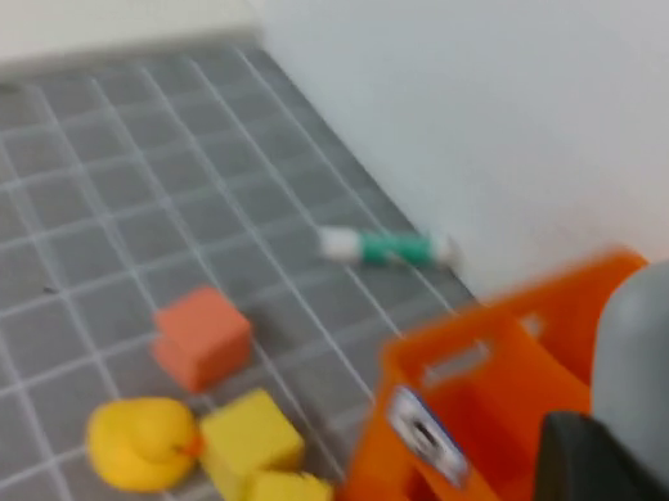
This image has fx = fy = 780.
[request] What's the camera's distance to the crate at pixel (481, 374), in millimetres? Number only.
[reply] 371
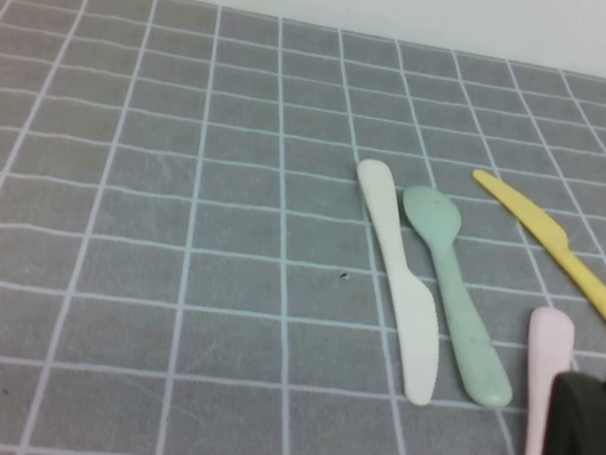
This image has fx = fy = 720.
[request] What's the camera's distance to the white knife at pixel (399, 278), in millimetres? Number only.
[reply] 387
